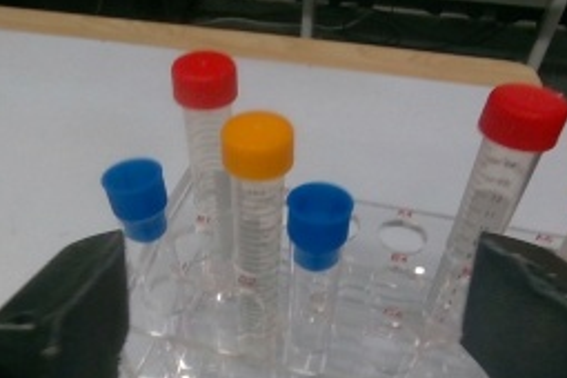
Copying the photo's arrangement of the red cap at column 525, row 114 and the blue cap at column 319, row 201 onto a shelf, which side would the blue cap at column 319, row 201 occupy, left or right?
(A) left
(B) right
A
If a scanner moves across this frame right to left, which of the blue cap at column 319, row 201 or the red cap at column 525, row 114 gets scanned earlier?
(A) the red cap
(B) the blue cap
A
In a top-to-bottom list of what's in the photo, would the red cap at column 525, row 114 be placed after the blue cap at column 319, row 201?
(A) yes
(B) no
B
